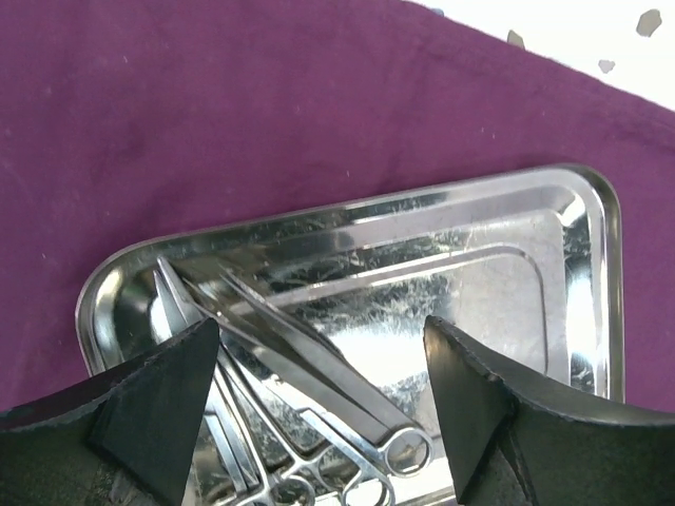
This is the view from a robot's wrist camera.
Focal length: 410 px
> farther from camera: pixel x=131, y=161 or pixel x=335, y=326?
pixel x=335, y=326
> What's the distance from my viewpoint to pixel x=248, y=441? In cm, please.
around 19 centimetres
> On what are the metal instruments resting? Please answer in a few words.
On a metal tray.
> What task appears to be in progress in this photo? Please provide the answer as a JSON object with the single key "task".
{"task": "picking up or sorting metal instruments"}
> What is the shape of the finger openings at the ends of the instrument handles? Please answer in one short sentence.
The finger openings are rounded loops.
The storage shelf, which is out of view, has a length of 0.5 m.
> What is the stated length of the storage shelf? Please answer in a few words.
0.5 m.
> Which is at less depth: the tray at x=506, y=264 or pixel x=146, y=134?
pixel x=146, y=134
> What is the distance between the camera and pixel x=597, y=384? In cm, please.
around 22 centimetres
